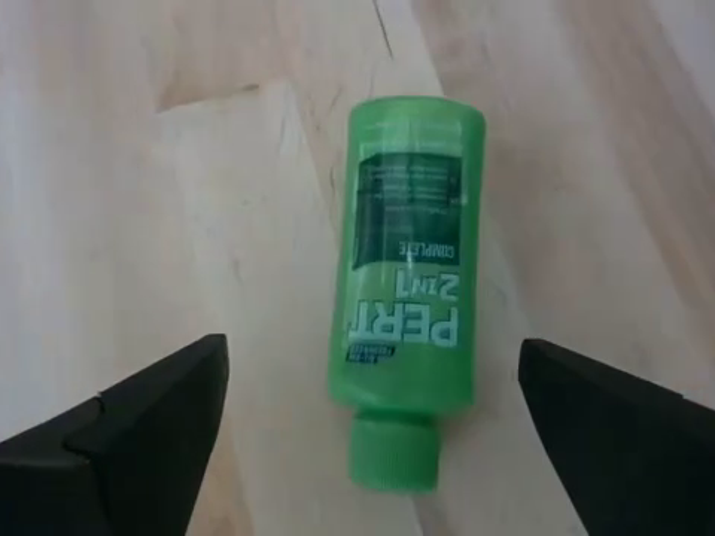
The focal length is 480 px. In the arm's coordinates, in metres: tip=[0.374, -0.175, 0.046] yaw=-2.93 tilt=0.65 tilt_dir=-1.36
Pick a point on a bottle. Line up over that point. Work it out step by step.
Bottle: at (405, 304)
Spot straight below the gripper: (376, 357)
Offset right in the image ≈ 0.008 m
Offset up in the image ≈ 0.012 m
Image right, in the arm's axes = (cos(yaw), sin(yaw)) = (cos(-2.93), sin(-2.93)) = (-0.978, -0.210)
Image up, in the arm's axes = (-sin(yaw), cos(yaw)) = (0.210, -0.978)
Move = offset right × image right + offset up × image up = 0.008 × (-0.978, -0.210) + 0.012 × (0.210, -0.978) = (-0.005, -0.013) m
New position = tip + move = (0.374, -0.175) + (-0.005, -0.013) = (0.369, -0.188) m
Distance to move = √((-0.005)² + (-0.013)²) = 0.014 m
Lined up before moving (within 0.02 m)? 0.014 < 0.02, so yes
